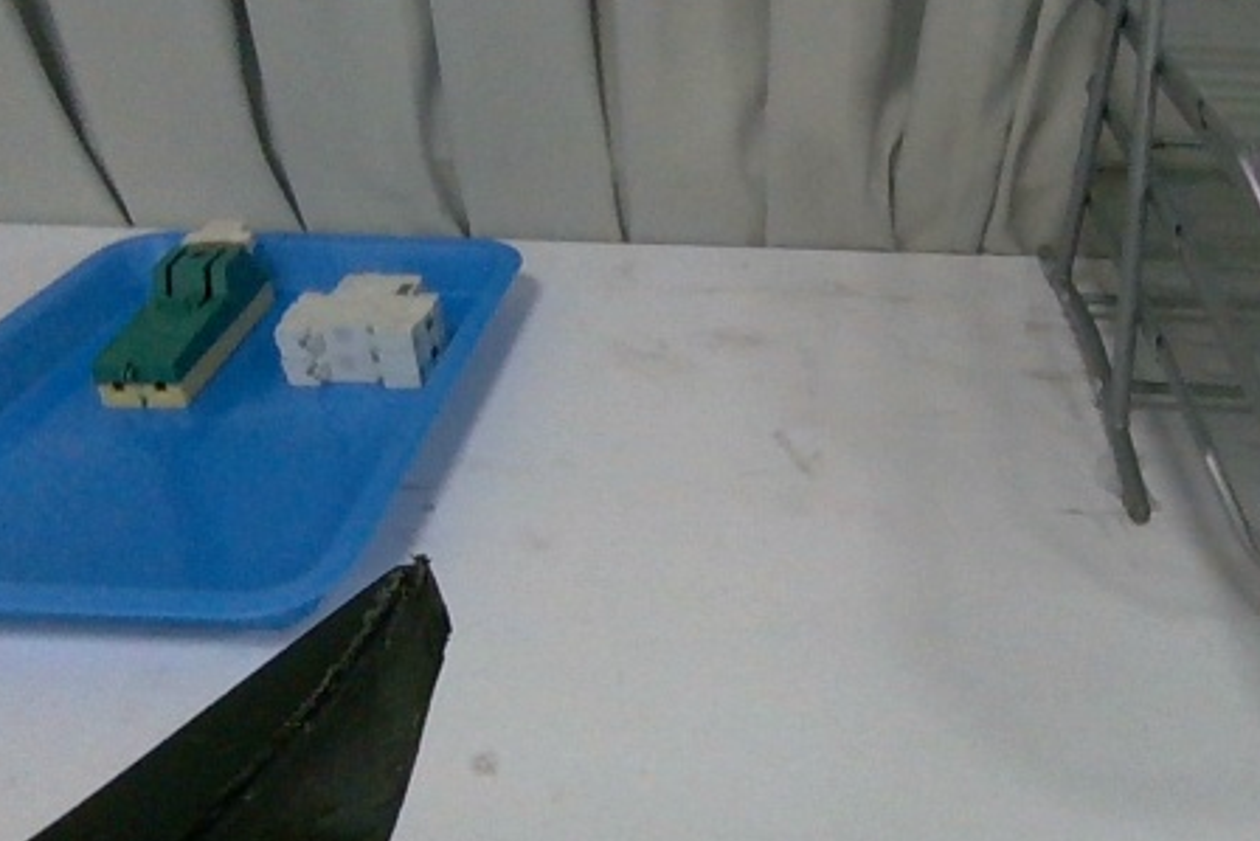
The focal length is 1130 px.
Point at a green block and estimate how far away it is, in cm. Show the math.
Position in the image: (184, 324)
Endpoints: (114, 407), (251, 243)
Size in the image = √((251 − 114)² + (407 − 243)²) = 214 px
True size ≈ 12.2 cm
Depth = focal length × true size / size in the image = 1130 × 12.2 / 214 = 64.4 cm
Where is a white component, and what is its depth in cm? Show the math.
Position in the image: (361, 336)
Endpoints: (277, 331), (442, 331)
Size in the image = 442 − 277 = 165 px
True size ≈ 8.3 cm
Depth = focal length × true size / size in the image = 1130 × 8.3 / 165 = 56.8 cm
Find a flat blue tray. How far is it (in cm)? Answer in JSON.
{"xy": [57, 493], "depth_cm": 52.3}
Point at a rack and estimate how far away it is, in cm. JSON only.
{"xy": [1244, 187], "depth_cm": 41.0}
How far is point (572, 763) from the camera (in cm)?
39.9
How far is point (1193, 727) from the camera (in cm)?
41.7
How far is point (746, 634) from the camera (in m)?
0.455
